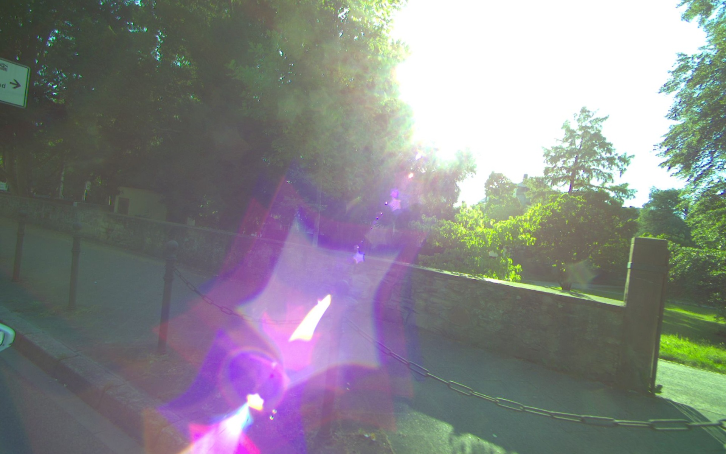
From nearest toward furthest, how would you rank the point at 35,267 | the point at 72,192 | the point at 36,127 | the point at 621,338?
the point at 621,338 → the point at 35,267 → the point at 36,127 → the point at 72,192

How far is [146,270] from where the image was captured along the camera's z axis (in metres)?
7.60

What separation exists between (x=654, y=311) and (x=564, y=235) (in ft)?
111

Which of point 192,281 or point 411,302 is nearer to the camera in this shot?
point 411,302

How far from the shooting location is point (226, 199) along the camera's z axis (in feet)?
41.5

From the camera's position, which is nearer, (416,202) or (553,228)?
(416,202)

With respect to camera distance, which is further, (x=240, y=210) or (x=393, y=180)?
(x=393, y=180)

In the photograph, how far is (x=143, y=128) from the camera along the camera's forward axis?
45.3 ft

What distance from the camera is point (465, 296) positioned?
16.6ft

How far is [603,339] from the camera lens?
13.7 feet

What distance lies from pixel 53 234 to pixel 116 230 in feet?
10.2

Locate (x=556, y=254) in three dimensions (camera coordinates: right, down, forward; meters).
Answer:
(16.22, 1.40, 31.61)

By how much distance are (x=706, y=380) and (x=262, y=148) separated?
1422 cm

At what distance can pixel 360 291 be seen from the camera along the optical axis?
604 cm

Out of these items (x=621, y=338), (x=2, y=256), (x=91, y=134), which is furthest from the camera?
(x=91, y=134)

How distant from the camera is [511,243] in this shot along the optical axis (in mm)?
7495

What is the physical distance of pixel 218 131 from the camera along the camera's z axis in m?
12.3

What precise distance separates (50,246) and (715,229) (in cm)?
2466

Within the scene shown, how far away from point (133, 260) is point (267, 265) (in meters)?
3.75

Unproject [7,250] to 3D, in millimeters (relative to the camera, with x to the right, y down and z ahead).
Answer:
(-7943, 279, 8304)

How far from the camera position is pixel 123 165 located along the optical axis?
13.6 m

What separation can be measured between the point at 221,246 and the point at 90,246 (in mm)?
4864

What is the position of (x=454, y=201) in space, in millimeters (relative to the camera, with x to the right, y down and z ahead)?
(4327, -1650, 17959)
